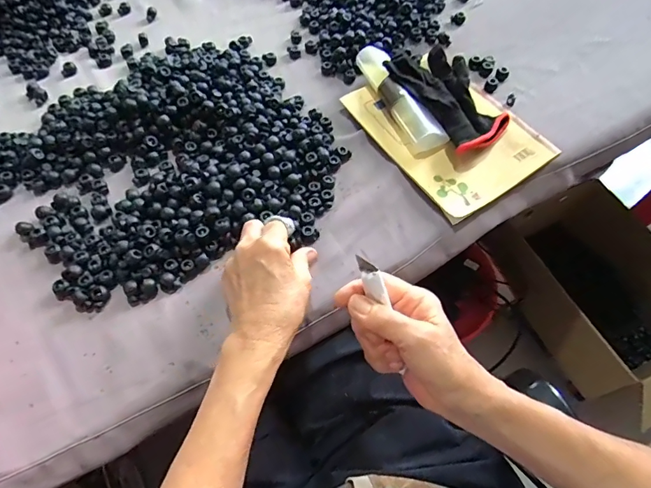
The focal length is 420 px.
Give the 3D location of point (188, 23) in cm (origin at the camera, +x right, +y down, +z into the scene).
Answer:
(-20.0, -32.1, 61.1)

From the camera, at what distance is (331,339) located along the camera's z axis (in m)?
0.391

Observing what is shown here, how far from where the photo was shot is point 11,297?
0.393m

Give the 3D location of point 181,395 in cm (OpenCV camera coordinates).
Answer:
(-11.7, 12.4, 34.3)

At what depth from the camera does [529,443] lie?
29.6 cm

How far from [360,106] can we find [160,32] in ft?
1.054

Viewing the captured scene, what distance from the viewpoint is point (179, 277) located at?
392 mm

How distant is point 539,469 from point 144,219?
1.297 feet

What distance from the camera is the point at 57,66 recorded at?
0.558 meters

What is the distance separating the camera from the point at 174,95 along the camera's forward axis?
47.8 centimetres

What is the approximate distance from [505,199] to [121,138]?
0.420m

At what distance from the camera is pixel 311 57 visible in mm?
567

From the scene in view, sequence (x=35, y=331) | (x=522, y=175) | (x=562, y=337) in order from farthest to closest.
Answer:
(x=562, y=337), (x=522, y=175), (x=35, y=331)

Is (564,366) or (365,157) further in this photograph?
(564,366)

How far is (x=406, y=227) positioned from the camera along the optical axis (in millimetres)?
427

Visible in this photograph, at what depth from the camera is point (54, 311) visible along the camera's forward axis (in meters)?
0.384

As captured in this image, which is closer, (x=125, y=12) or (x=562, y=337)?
(x=125, y=12)

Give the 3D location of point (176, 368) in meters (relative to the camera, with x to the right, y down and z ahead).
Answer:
(-0.125, 0.104, 0.351)

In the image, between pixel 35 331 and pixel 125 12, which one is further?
pixel 125 12

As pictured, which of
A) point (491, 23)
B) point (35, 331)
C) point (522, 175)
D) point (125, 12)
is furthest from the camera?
point (125, 12)

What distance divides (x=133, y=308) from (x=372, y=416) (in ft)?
0.782

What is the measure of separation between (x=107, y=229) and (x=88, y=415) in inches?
6.84

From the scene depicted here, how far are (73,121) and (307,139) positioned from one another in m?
0.268
